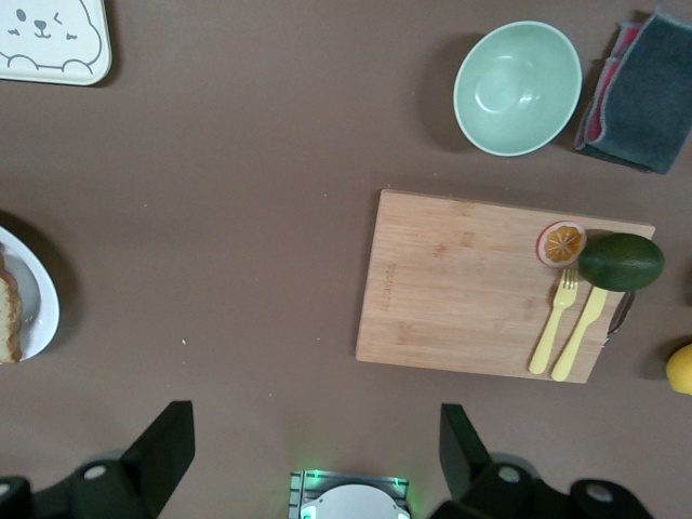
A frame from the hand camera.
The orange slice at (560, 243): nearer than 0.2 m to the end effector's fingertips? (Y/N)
N
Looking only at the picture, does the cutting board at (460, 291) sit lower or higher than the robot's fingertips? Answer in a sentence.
In the picture, the cutting board at (460, 291) appears higher than the robot's fingertips.
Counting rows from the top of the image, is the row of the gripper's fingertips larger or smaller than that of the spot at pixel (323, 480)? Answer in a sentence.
The row number is smaller for the gripper's fingertips.
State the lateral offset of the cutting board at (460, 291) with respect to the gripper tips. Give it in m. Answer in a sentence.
Centering the tool tip on the cutting board at (460, 291) calls for a sideways translation of 0.155 m to the right.
